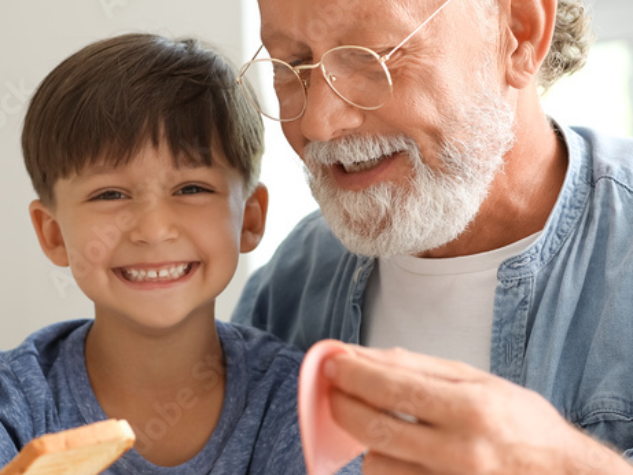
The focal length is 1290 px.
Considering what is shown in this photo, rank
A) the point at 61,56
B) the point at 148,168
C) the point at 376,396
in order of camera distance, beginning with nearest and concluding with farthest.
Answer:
the point at 376,396 → the point at 148,168 → the point at 61,56

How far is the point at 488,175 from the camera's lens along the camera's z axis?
1672mm

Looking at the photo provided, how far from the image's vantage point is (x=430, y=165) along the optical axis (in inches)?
63.8

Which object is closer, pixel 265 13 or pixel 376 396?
pixel 376 396

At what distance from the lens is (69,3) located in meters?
3.10

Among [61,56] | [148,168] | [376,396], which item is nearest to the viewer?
[376,396]

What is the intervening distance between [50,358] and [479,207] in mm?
603

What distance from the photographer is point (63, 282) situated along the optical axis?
3097 millimetres

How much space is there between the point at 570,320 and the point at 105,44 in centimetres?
71

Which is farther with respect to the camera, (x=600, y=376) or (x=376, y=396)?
(x=600, y=376)

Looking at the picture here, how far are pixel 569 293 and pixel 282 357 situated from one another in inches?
14.9

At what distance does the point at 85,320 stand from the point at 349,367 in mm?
814

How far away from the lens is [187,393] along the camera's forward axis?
167cm

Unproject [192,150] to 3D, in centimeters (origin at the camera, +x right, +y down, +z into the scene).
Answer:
(-15, -11, 159)

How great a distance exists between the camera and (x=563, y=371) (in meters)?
1.61

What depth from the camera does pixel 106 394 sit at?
1.66 meters

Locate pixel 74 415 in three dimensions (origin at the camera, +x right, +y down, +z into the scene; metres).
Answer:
(-0.30, 0.22, 1.61)

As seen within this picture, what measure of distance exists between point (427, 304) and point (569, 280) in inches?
8.5

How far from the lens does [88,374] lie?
1.68m

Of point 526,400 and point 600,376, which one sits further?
point 600,376

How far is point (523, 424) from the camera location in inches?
45.0

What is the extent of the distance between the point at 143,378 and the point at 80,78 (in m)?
0.39

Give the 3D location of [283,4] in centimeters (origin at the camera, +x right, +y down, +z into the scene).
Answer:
(-4, -29, 161)
